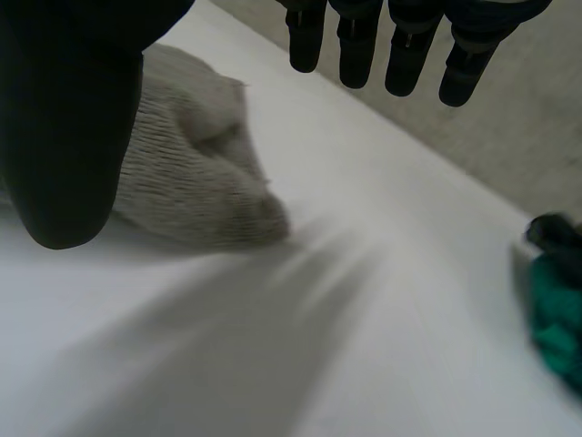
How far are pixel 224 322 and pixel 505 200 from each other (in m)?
0.606

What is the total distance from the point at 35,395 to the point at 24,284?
5.1cm

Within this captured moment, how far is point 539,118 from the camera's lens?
0.565 meters

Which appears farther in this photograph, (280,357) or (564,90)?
(564,90)

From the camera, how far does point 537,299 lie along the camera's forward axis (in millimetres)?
323

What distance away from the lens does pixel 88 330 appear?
0.155 metres

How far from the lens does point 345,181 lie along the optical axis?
0.377 metres

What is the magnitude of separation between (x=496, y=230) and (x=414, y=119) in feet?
0.924

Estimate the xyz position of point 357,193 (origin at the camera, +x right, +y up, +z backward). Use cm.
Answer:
(7.2, 2.3, -36.9)

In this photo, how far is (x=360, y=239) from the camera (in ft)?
1.002

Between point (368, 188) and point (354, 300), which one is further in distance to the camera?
point (368, 188)

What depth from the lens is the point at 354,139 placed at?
0.497 metres

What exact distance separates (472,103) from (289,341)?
1.908 ft

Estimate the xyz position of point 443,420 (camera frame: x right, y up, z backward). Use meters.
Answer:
(0.088, -0.116, -0.200)

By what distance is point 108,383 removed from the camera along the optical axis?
0.143m

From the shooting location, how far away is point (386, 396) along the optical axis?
196 mm

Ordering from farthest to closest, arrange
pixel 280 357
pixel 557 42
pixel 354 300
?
1. pixel 557 42
2. pixel 354 300
3. pixel 280 357

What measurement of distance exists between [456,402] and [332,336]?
3.39 inches

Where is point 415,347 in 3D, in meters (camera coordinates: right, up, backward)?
(0.084, -0.087, -0.235)

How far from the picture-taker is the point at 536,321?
0.311 m

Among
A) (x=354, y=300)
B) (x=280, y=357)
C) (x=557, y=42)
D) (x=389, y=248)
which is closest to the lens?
(x=280, y=357)

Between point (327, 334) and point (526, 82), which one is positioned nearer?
point (327, 334)

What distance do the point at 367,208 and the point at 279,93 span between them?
0.803ft
